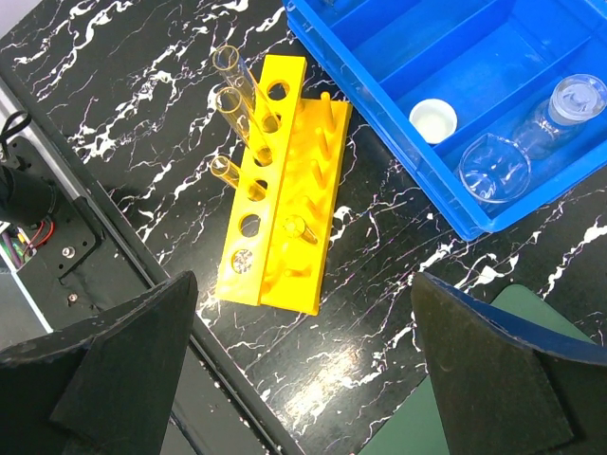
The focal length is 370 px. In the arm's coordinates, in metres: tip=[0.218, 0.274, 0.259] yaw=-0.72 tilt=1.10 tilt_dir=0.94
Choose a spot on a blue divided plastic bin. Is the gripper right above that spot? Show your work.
Blue divided plastic bin: pixel (491, 57)
Going straight down, the gripper lands at: (349, 301)
Offset right in the picture ~ 0.164 m
Offset up in the picture ~ 0.254 m
Picture right, in the arm's axes = (cos(yaw), sin(yaw)) = (cos(-0.72), sin(-0.72)) = (0.752, -0.659)
Picture up, in the arm's axes = (-sin(yaw), cos(yaw)) = (0.659, 0.752)
Move = offset right * picture right + offset up * picture up = 0.164 * (0.752, -0.659) + 0.254 * (0.659, 0.752) = (0.291, 0.083) m
Goal = tip + move = (0.218, 0.274) + (0.291, 0.083) = (0.509, 0.357) m
Length of the move = sqrt(0.291**2 + 0.083**2) = 0.303 m
Lined up (within 0.02 m)? 0.303 >= 0.02, so no
